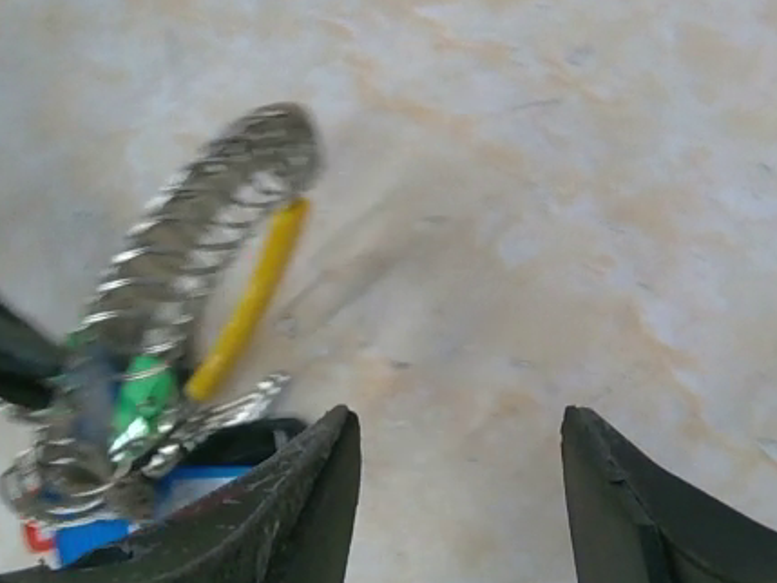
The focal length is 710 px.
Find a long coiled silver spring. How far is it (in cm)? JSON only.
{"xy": [147, 306], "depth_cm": 16.3}
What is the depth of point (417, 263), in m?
0.25
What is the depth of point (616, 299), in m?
0.24
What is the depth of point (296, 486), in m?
0.10
